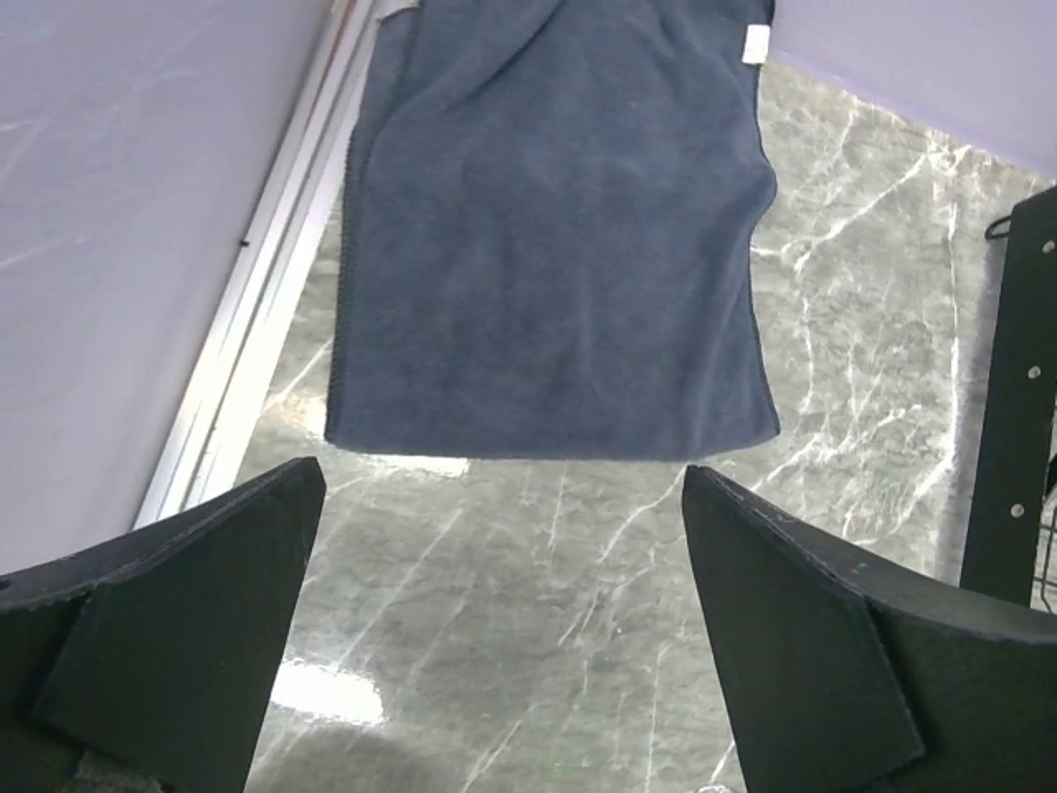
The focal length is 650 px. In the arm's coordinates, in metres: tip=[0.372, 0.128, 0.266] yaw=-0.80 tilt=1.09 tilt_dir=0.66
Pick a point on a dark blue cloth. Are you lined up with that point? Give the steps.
Dark blue cloth: at (559, 189)
Where the gripper would land if lowered straight down: (431, 509)
Error right in the picture ≈ 0.073 m
Error up in the picture ≈ 0.207 m
Picture right, in the arm's axes = (cos(yaw), sin(yaw)) = (cos(-0.80), sin(-0.80)) = (0.697, -0.717)
Picture up, in the arm's axes = (-sin(yaw), cos(yaw)) = (0.717, 0.697)
Move = error right × picture right + error up × picture up = 0.073 × (0.697, -0.717) + 0.207 × (0.717, 0.697) = (0.199, 0.092) m
New position = tip + move = (0.372, 0.128) + (0.199, 0.092) = (0.571, 0.220) m
Distance to move = √(0.199² + 0.092²) = 0.219 m
Lined up (within 0.02 m)? 0.219 ≥ 0.02, so no
